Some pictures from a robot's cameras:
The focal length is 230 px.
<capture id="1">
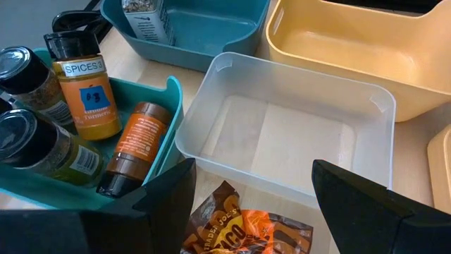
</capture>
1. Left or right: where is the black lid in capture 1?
Left
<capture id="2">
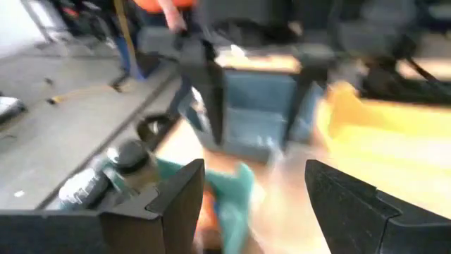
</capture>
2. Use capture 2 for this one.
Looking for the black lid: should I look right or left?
Left
